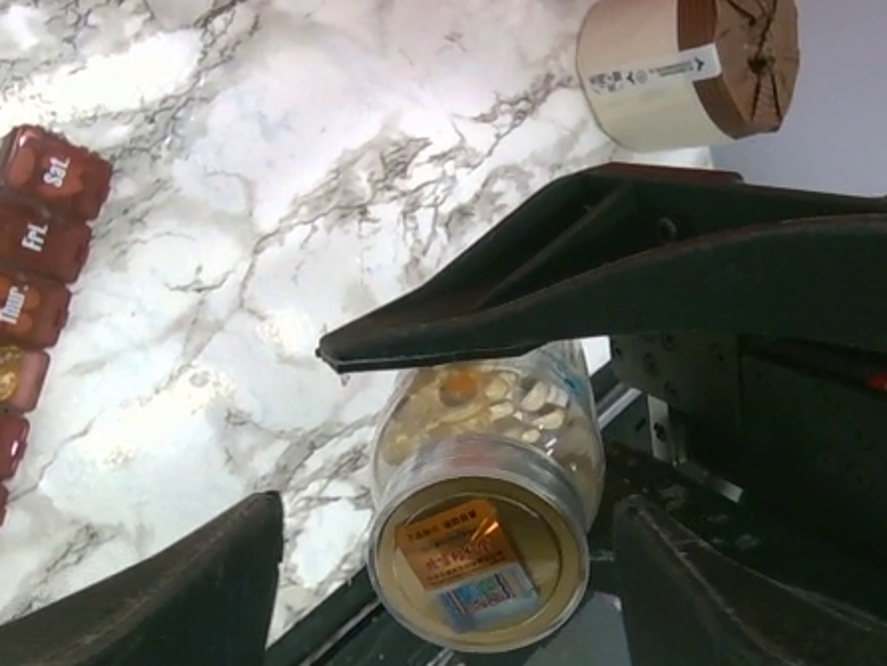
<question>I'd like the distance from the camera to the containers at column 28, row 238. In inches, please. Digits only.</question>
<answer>12.4</answer>
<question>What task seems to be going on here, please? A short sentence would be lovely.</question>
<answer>The gripper seems to be grasping or handling a clear jar at the edge of the counter.</answer>
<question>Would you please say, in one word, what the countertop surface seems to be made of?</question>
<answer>Marble</answer>
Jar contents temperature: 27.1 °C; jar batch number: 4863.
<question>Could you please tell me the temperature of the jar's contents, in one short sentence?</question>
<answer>The jar's contents are at 27.1 °C.</answer>
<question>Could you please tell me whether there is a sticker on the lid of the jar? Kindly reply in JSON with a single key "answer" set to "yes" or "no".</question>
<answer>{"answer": "yes"}</answer>
